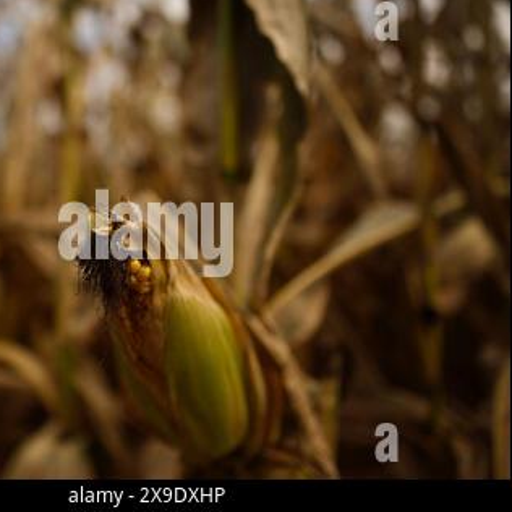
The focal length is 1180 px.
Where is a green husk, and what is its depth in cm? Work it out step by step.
Position in the image: (204, 376)
Opposite edges: (190, 295), (219, 456)
Size in the image = sqrt((219 - 190)**2 + (456 - 295)**2) = 164 px
Real size ~ 10.0 cm
Depth = focal length * real size / size in the image = 1180 * 10.0 / 164 = 72.0 cm
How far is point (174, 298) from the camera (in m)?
0.695
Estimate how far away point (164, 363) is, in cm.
71.8
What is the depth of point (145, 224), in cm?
67.6
